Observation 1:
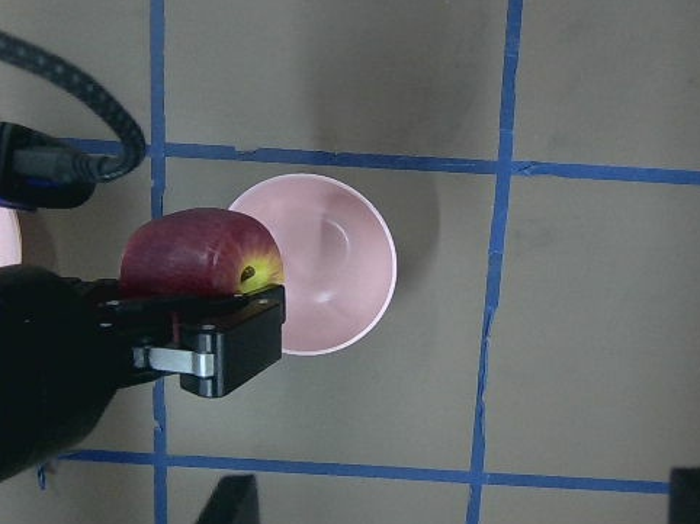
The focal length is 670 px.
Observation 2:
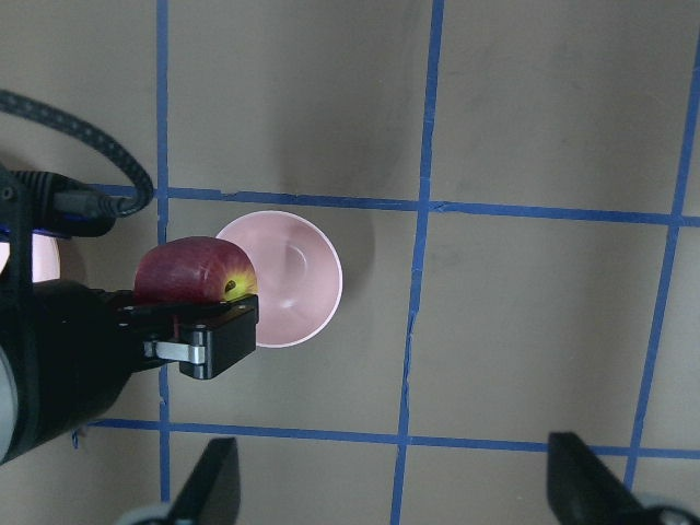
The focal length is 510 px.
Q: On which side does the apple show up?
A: left
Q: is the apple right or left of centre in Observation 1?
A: left
